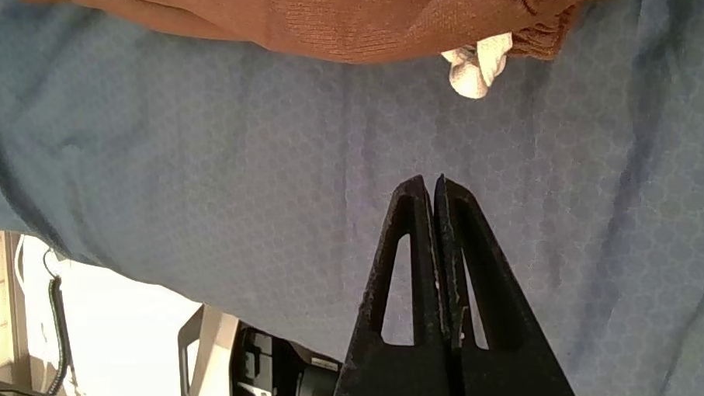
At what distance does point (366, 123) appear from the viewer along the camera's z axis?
22.7cm

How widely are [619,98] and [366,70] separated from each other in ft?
0.341

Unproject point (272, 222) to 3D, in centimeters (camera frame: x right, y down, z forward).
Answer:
(-4.2, 1.3, 27.0)

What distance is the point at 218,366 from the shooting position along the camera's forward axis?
0.771 meters

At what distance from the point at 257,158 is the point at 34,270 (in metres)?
1.459

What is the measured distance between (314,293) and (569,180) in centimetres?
14.5

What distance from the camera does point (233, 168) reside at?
27.4cm

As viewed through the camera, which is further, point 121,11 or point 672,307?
point 121,11

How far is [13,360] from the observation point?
1.518 m

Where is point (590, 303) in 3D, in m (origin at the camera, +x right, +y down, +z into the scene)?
(0.096, 0.043, 0.193)

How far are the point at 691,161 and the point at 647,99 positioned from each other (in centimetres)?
2.6

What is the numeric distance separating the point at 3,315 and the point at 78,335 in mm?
288

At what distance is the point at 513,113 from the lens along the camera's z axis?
19.4 centimetres

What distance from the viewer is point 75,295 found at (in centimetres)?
134.4

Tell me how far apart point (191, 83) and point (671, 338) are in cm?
25.5

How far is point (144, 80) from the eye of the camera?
0.951 feet

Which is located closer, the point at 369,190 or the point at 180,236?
the point at 369,190

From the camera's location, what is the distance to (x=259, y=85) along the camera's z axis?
0.830 ft

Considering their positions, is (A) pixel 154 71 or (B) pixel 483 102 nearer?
(B) pixel 483 102

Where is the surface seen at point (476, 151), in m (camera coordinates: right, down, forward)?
(0.052, -0.019, 0.203)

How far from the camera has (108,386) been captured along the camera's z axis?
4.215 feet
